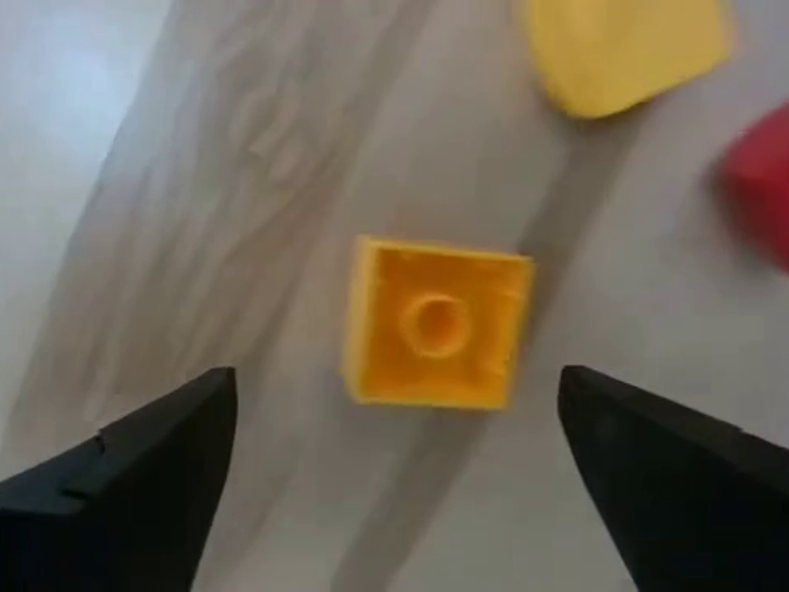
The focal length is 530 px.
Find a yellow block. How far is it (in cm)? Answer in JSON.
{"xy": [618, 48], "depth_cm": 10.2}
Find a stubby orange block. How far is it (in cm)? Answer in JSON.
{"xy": [439, 296], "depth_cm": 10.7}
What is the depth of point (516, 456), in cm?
14.4
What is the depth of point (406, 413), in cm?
13.5
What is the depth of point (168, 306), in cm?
11.8
